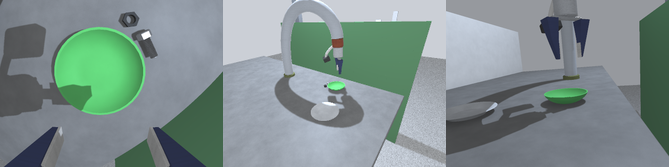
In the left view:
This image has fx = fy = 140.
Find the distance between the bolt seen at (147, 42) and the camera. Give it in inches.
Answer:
Looks like 6.9 inches.
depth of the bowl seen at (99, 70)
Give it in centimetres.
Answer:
19.6 centimetres or so.
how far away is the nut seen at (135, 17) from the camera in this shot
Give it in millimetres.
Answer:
Somewhere near 169 millimetres.
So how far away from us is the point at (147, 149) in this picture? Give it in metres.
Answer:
The point at (147, 149) sits about 0.654 metres away.
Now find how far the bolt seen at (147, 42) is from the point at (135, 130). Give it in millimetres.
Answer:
It comes to 152 millimetres.
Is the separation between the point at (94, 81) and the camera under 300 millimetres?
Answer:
yes
